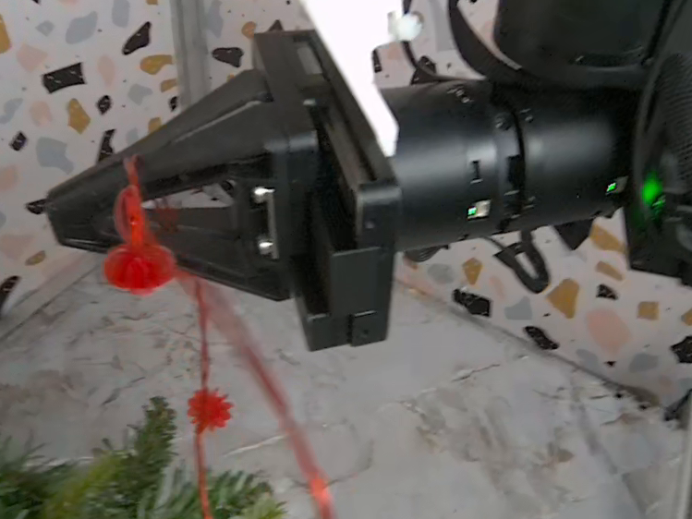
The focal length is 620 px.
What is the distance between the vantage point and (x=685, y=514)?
0.602 meters

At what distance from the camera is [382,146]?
0.190 meters

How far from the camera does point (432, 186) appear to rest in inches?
8.04

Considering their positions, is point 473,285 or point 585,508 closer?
point 585,508

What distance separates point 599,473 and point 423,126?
21.62 inches

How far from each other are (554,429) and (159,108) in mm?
616

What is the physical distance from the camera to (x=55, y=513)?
0.239m

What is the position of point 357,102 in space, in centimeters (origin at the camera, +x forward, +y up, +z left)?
(19.7, 4.6, -0.5)

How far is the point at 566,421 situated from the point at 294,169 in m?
0.586

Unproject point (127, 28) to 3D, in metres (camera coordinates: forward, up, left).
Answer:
(0.744, 0.246, 0.244)

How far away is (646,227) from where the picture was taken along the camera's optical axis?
0.680 ft

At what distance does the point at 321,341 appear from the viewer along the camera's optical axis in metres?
0.204

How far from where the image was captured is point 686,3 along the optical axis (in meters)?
0.177

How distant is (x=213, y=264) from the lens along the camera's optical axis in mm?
214

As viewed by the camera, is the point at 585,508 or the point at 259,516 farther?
the point at 585,508

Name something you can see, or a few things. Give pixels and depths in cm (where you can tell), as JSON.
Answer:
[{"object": "wire", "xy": [331, 513]}, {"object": "bulb", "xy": [139, 267], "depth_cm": 20.6}]

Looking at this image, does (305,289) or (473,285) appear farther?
(473,285)

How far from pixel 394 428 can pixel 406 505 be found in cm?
8.1
